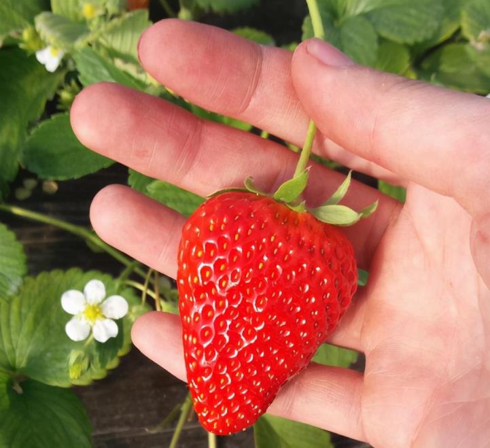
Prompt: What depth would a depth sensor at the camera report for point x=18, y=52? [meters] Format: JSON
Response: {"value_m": 0.317}

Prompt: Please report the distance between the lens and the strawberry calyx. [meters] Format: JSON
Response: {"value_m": 0.238}

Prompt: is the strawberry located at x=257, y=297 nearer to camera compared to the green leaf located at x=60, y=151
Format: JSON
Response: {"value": true}

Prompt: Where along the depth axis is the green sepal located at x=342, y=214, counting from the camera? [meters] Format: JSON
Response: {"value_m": 0.239}

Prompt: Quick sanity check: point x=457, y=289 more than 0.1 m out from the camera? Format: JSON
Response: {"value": true}

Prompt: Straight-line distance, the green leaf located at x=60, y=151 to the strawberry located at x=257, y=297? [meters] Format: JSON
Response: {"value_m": 0.102}

